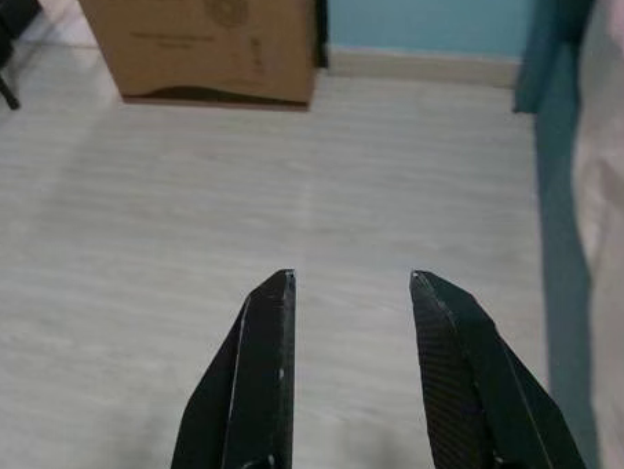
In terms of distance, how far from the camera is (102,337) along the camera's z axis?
2.883 feet

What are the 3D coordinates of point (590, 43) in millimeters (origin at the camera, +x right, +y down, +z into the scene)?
(404, -277, 816)

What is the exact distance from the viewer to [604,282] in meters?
0.628

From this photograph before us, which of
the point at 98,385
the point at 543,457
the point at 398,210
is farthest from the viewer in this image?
the point at 398,210

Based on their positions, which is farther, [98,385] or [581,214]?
[98,385]

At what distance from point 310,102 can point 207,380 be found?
3.667ft

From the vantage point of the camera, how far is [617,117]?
659 millimetres

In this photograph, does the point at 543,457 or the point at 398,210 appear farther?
the point at 398,210

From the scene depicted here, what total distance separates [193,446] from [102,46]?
1.135 meters

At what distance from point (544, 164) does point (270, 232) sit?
0.483 meters

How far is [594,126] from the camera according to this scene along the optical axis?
0.725 metres

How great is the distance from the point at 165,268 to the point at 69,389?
0.762ft

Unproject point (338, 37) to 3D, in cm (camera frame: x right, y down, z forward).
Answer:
(5.3, -40.2, 114.7)

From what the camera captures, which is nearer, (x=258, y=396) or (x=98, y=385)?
(x=258, y=396)

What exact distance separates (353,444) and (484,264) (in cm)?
35.5

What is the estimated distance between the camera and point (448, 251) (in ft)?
3.060

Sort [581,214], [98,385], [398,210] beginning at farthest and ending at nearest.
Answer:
1. [398,210]
2. [98,385]
3. [581,214]

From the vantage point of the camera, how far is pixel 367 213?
38.82 inches

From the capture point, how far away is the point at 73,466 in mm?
779

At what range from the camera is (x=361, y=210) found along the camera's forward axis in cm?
99.1

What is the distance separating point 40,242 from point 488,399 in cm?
104.0

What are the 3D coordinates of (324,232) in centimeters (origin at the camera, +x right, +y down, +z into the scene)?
(2.1, -0.3, 96.7)

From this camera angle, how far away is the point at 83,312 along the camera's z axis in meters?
0.904
